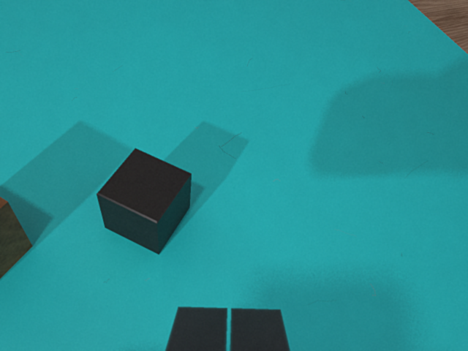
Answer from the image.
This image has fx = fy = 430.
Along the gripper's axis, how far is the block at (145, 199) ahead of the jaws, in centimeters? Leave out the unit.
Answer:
9.3
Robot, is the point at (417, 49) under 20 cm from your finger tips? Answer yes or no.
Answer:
no
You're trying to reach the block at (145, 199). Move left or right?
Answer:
left
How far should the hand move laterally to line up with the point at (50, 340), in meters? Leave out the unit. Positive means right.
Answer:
-0.084
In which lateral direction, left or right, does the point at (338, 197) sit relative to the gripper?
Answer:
right
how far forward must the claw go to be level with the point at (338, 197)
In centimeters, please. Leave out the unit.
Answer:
15.0
